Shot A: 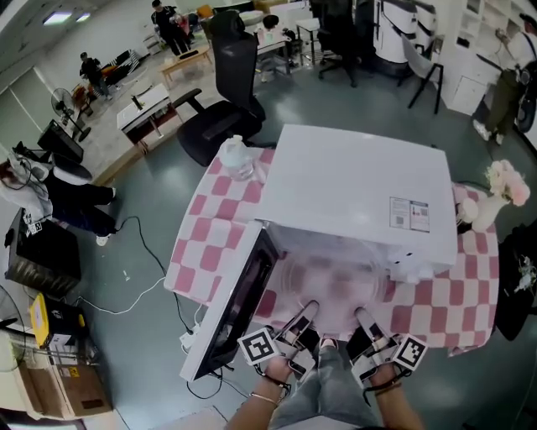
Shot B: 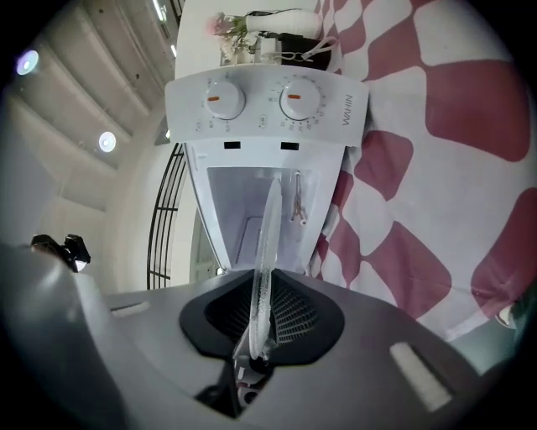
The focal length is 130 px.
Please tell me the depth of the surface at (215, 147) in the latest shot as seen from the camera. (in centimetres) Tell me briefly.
It's 15.9 centimetres away.

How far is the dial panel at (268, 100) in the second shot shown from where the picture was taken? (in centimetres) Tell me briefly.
Roughly 10.4 centimetres from the viewpoint.

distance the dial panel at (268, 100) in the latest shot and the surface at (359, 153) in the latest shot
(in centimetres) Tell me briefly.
Close to 13.6 centimetres.

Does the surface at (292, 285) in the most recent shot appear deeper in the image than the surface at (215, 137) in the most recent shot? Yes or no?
No

